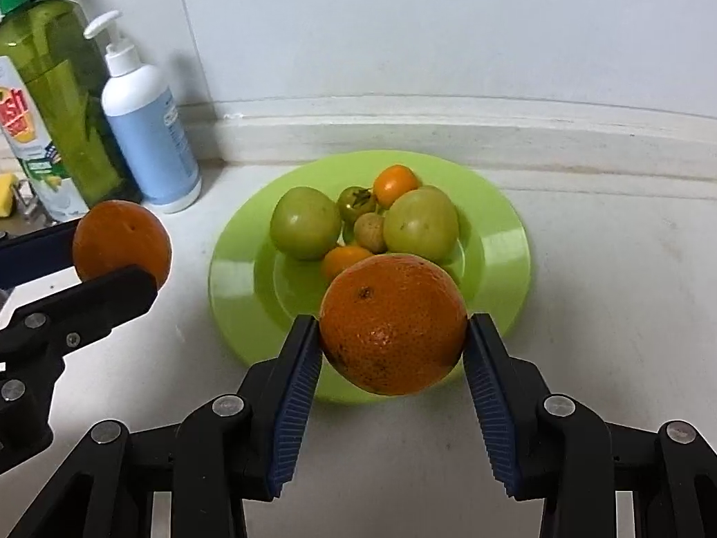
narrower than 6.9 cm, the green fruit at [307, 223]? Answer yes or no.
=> yes
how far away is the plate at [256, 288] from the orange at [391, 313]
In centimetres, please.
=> Roughly 19.7 cm in a straight line.
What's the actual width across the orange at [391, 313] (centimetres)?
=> Looks like 3.9 cm.
